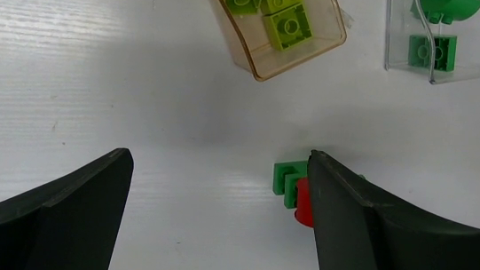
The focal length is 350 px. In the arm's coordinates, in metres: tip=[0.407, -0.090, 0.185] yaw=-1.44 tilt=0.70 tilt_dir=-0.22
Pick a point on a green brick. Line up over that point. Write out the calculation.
Green brick: at (287, 27)
Where the gripper would land: (168, 96)
Offset right in the image ≈ 0.101 m
Offset up in the image ≈ 0.060 m
Image right, in the arm's axes = (cos(yaw), sin(yaw)) = (cos(-1.44), sin(-1.44)) = (0.130, -0.991)
Image up, in the arm's axes = (-sin(yaw), cos(yaw)) = (0.991, 0.130)
Move = offset right × image right + offset up × image up = 0.101 × (0.130, -0.991) + 0.060 × (0.991, 0.130) = (0.073, -0.092) m
Goal = tip + move = (0.407, -0.090) + (0.073, -0.092) = (0.480, -0.182) m
Length of the move = √(0.073² + (-0.092)²) = 0.117 m
Lined up already (within 0.02 m)? 0.117 ≥ 0.02, so no
